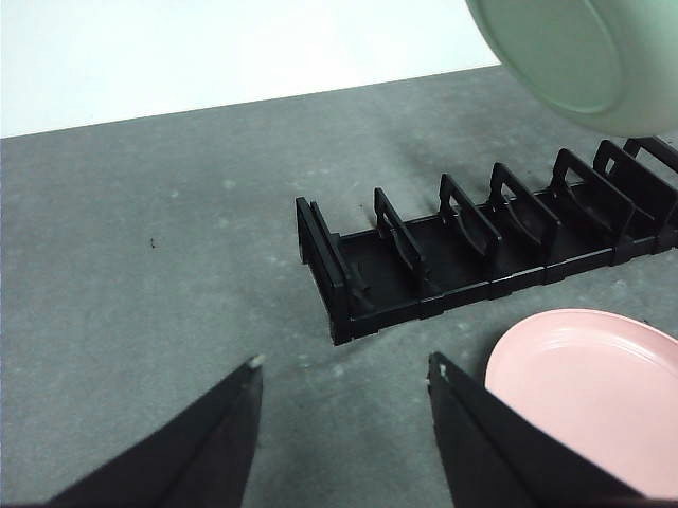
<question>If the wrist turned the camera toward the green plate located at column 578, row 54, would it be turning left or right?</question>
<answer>right</answer>
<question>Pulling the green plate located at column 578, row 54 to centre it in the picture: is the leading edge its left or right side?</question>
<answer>left</answer>
